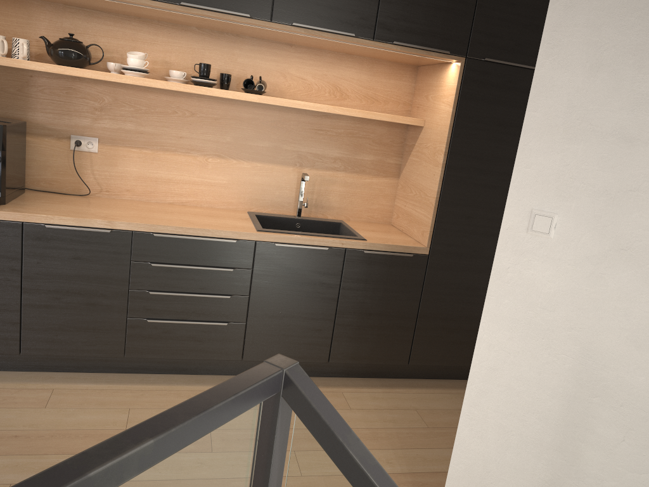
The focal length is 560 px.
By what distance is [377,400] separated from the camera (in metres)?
3.14

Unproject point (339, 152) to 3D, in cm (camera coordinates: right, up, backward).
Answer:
(9, 58, -356)

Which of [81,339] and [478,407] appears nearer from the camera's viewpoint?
[478,407]

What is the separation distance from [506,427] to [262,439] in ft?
3.49

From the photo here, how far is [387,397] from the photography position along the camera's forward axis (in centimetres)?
320

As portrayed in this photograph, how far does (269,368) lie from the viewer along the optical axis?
113 cm

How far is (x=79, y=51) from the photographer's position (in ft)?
9.47

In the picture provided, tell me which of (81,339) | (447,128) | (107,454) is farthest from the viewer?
(447,128)

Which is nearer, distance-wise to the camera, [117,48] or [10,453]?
[10,453]

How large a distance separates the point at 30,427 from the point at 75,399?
0.91 ft

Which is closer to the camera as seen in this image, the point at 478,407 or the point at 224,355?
the point at 478,407

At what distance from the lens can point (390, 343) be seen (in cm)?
332

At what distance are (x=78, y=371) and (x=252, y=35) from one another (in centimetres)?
208

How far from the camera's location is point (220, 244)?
293 cm

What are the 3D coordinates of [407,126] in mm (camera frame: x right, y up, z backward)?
(533, 754, -3624)

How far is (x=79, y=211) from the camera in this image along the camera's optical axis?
2874mm

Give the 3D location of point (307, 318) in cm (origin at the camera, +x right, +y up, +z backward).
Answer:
(-9, -42, -315)

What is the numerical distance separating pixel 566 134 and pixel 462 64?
1436mm

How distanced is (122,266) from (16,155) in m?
0.81

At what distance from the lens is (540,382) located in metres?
1.83

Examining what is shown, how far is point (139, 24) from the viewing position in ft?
10.2

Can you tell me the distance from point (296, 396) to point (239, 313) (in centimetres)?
197

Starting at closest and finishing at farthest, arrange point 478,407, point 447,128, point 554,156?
point 554,156
point 478,407
point 447,128
